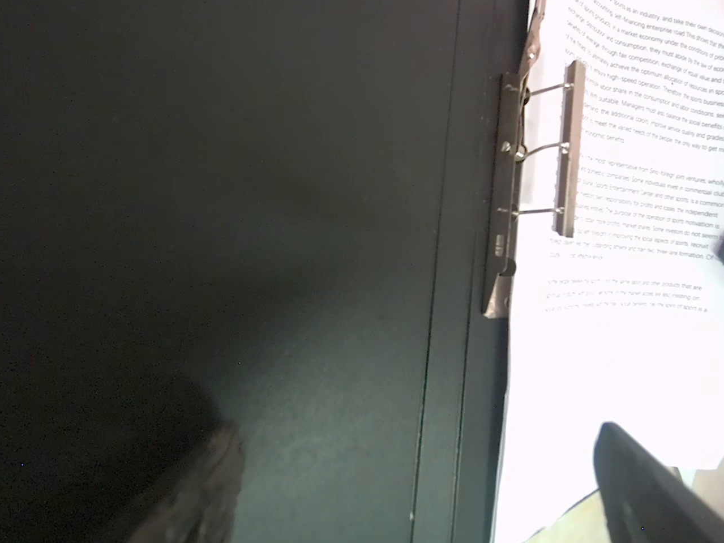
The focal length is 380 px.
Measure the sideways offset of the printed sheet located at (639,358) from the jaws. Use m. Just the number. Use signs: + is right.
0.149

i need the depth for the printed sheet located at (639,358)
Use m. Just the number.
0.251

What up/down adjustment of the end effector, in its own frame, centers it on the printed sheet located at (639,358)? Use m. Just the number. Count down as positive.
0.098

